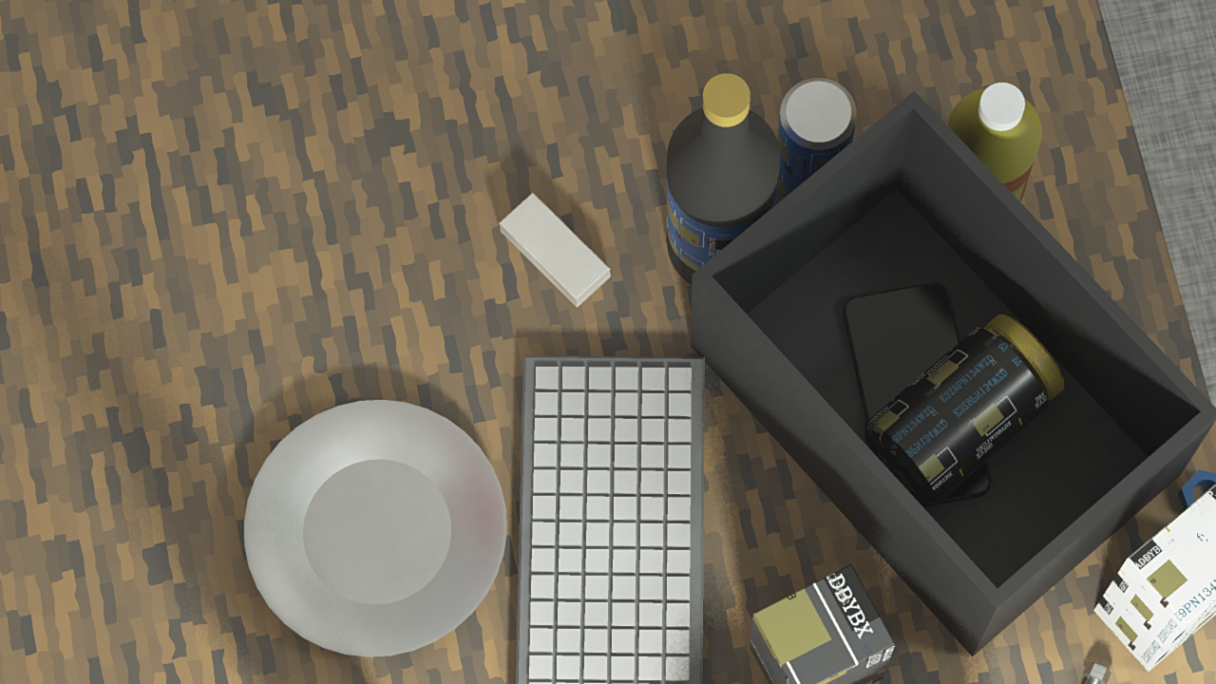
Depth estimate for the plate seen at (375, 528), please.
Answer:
2.2 m
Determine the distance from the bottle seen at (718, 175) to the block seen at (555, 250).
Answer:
0.2 m
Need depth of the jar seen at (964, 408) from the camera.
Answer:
2.2 m
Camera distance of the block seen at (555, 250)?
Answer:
2.3 m
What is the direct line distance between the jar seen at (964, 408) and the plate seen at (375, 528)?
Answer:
0.4 m
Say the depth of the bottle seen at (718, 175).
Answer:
2.1 m
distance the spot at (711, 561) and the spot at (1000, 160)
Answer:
0.3 m
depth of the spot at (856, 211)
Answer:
2.3 m
